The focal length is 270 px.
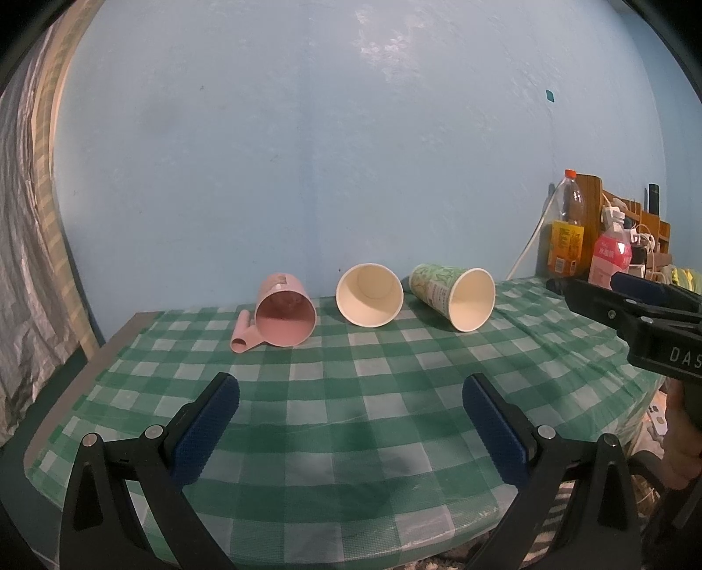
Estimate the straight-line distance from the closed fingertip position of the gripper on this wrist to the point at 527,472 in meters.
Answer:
0.10

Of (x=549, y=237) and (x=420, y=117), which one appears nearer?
(x=420, y=117)

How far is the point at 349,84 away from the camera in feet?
1.11

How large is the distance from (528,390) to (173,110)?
0.63 m

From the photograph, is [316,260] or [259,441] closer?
[259,441]

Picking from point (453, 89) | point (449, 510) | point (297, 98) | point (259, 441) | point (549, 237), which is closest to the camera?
point (449, 510)

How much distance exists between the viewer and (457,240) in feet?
1.55

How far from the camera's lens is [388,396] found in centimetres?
23.7

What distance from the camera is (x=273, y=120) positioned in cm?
34.5

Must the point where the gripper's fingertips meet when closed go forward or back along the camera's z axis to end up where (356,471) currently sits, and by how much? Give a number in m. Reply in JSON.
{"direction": "forward", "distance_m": 0.031}

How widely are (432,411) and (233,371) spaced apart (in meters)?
0.21

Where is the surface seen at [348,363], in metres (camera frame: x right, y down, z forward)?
(-0.001, 0.074, 0.288)

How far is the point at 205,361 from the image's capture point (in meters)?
0.28

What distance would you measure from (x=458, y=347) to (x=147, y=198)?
532 mm

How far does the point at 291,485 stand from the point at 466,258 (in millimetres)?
481

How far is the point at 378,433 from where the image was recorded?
19.6 centimetres

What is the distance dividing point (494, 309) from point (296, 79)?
0.50 meters

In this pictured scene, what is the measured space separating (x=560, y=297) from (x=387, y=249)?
1.182ft

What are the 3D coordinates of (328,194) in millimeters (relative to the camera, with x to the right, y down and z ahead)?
(-32, -160, 405)

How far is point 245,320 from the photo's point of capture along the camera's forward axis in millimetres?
345

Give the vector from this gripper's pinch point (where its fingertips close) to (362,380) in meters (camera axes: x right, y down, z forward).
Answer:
(0.013, 0.051, 0.131)

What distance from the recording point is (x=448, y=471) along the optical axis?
0.505 feet

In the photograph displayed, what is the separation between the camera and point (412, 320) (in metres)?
0.38

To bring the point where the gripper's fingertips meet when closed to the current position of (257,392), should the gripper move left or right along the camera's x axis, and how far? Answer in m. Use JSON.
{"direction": "left", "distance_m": 0.089}

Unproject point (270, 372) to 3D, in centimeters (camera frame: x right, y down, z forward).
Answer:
(-8.4, 8.2, 27.2)

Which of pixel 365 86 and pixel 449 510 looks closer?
pixel 449 510

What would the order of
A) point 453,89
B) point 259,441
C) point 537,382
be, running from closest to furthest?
point 259,441 → point 537,382 → point 453,89
